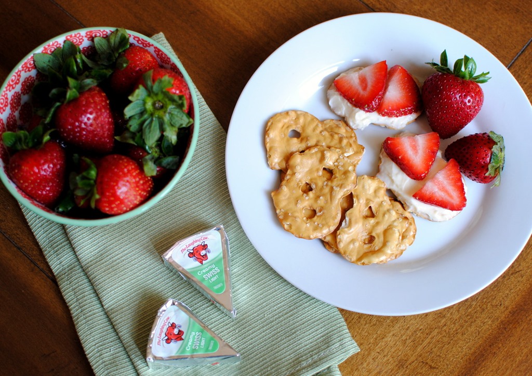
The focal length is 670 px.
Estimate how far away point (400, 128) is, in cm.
42.6
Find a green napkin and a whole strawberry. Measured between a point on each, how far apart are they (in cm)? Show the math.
Green napkin: pixel (142, 281), depth ≈ 40.8 cm
Whole strawberry: pixel (452, 94), depth ≈ 40.3 cm
Difference in the image plane ≈ 22.0 cm
Depth difference = 40.8 - 40.3 = 0.5 cm
Total distance = √(difference in the image plane² + depth difference²) = √(22.0² + 0.5²) = 22.0 cm
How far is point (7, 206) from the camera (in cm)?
41.4
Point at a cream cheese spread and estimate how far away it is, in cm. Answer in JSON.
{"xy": [412, 187], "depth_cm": 41.4}
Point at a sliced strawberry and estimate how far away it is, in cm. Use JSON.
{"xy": [413, 153], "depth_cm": 41.0}
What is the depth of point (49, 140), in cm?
33.9
